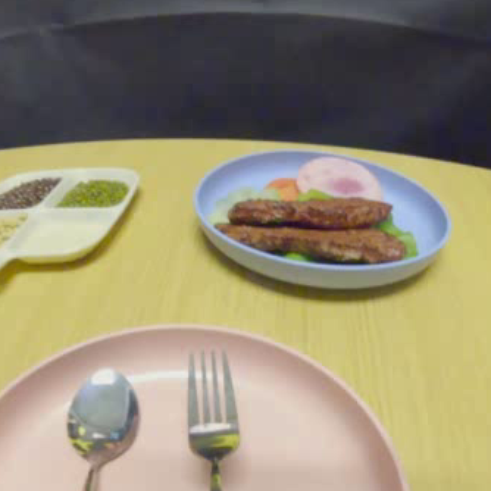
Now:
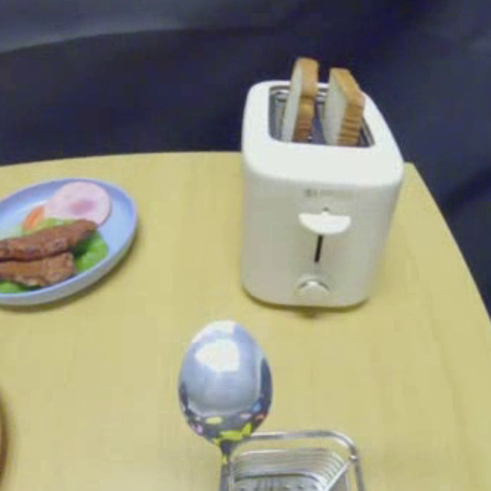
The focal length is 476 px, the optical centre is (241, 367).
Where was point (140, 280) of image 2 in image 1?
[462, 278]
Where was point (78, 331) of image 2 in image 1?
[424, 330]
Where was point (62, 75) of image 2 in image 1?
[266, 50]
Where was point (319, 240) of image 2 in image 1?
out of view
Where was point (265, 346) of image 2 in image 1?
out of view
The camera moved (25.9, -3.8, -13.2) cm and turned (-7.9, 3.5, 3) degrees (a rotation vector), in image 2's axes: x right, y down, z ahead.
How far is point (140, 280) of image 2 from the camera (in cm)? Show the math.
Match in image 1: (462, 278)
Lens distortion: too large to triangulate
Depth ≈ 48.1 cm
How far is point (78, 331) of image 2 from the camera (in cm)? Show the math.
Match in image 1: (424, 330)
Lens distortion: too large to triangulate
Depth ≈ 43.7 cm
